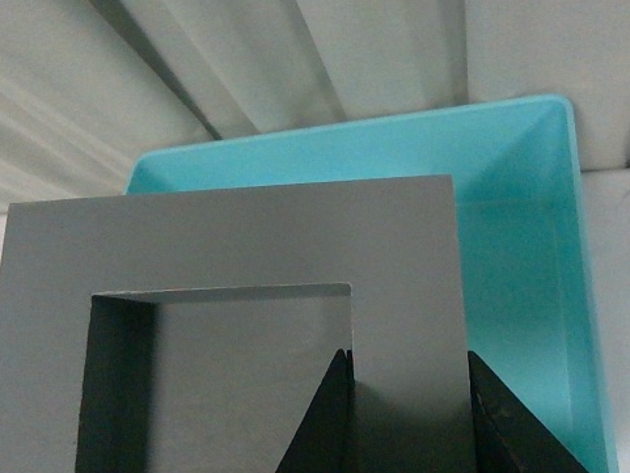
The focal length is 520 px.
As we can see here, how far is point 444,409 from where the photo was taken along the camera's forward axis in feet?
0.28

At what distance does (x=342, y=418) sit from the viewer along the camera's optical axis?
7.9 cm

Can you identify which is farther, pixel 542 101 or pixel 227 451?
pixel 542 101

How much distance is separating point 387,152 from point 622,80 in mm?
151

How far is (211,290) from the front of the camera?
0.324 feet

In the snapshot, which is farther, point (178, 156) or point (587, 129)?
point (178, 156)

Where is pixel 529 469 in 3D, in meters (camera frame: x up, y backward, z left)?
(-0.031, -0.067, -0.028)

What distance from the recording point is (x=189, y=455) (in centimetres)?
10.4

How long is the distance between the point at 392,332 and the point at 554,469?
33 millimetres

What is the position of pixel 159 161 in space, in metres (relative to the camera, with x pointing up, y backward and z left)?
(0.058, -0.416, 0.121)

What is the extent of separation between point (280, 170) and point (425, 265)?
0.32m

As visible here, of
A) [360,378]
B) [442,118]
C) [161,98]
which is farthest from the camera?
[161,98]

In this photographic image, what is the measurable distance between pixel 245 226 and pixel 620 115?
31.7 cm

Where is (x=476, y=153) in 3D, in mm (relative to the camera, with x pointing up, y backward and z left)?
(57, -352, -110)

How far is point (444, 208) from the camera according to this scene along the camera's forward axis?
0.10 m

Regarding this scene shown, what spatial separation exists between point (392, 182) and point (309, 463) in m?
0.05

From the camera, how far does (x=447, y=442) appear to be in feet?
0.27

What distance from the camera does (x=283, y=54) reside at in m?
0.32

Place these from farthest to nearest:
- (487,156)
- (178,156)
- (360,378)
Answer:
(178,156) > (487,156) > (360,378)

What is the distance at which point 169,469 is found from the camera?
0.339 ft

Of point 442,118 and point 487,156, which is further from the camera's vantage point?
point 487,156

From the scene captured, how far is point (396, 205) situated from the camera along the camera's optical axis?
96 millimetres

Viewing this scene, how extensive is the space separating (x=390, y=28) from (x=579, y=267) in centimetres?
16.2
